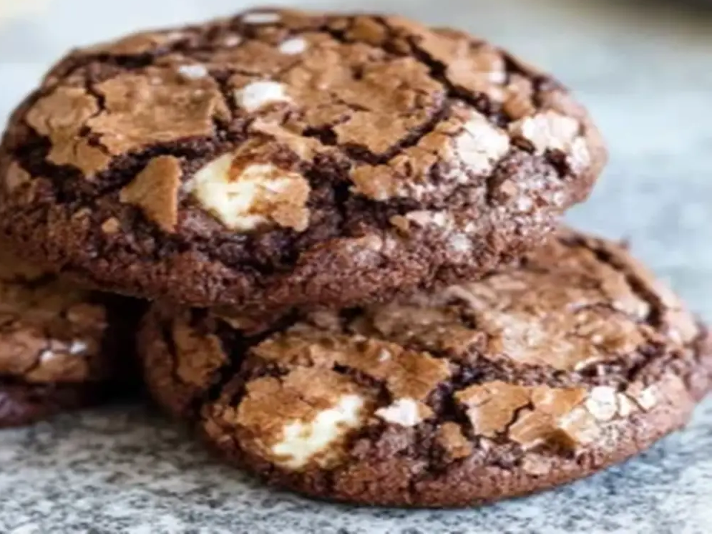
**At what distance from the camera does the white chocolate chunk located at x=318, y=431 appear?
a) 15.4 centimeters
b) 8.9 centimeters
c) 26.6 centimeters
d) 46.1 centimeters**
c

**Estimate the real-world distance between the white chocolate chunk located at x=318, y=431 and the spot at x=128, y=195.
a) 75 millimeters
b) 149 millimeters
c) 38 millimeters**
c

